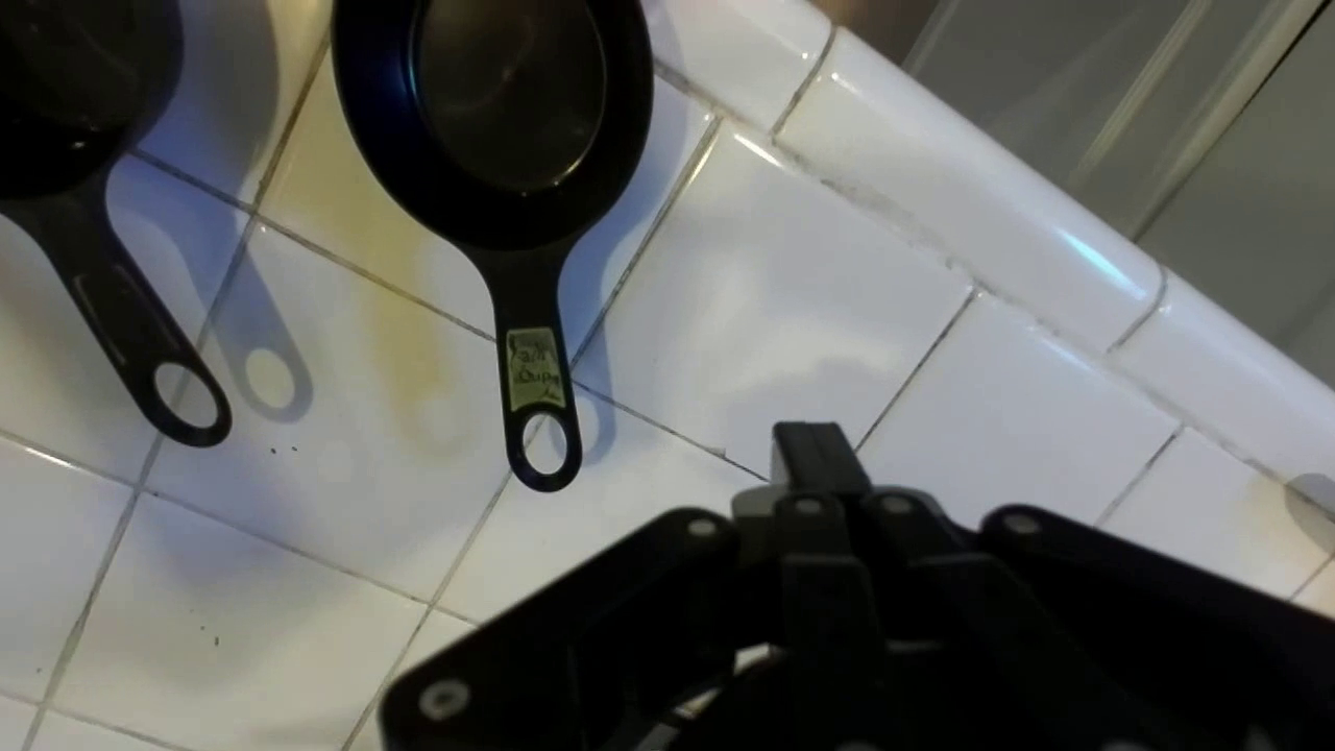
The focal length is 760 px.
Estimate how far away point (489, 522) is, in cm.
29.1
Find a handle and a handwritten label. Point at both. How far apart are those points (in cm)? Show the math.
Handle: at (67, 222), depth ~ 19.9 cm
Handwritten label: at (530, 342), depth ~ 22.5 cm
Offset in the image plane ~ 11.9 cm
Depth offset = 22.5 - 19.9 = 2.6 cm
Total distance = sqrt(offset in the image plane**2 + depth offset**2) = sqrt(11.9**2 + 2.6**2) = 12.2 cm
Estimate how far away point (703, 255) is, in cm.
25.9
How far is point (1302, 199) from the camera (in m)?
0.400
